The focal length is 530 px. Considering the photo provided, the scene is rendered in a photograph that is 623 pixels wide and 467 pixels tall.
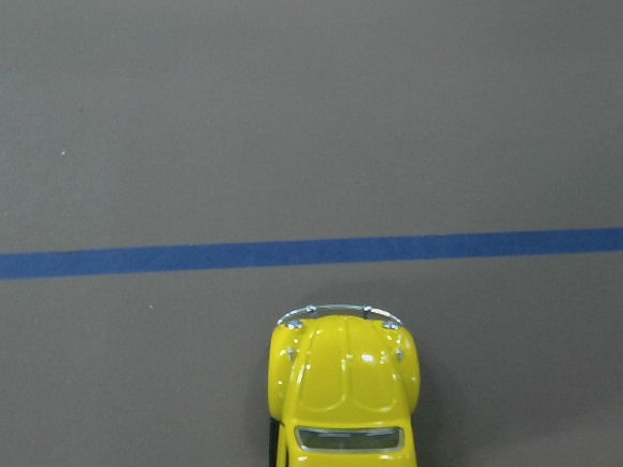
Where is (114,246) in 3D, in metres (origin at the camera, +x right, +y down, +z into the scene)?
(-0.077, 0.005, 0.212)

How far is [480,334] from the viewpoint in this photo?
0.638 ft

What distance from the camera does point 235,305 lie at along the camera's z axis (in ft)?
0.663

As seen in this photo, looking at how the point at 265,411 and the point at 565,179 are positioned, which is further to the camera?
the point at 565,179

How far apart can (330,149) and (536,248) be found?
0.309ft

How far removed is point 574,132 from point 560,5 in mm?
74

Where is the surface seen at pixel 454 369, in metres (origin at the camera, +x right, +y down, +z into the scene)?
(0.053, 0.050, 0.191)

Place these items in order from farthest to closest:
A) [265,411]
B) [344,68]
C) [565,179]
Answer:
[344,68]
[565,179]
[265,411]

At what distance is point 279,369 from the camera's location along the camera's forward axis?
156 millimetres

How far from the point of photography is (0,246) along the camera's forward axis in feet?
0.702

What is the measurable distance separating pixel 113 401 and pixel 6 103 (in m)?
0.139

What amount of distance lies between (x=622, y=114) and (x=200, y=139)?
188 mm

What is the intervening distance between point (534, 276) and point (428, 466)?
8.2 cm

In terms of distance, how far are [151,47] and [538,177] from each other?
18.3 centimetres

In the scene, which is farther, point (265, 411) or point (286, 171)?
point (286, 171)

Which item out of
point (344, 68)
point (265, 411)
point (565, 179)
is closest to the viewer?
point (265, 411)

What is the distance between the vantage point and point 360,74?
0.783 feet

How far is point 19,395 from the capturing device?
19.5 cm

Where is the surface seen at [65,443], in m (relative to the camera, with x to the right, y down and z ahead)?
(-0.085, 0.073, 0.189)

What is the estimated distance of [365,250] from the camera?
0.208 metres

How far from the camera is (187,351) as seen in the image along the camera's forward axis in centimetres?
19.7

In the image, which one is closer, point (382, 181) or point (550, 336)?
point (550, 336)

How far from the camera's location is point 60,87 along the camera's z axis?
241 mm
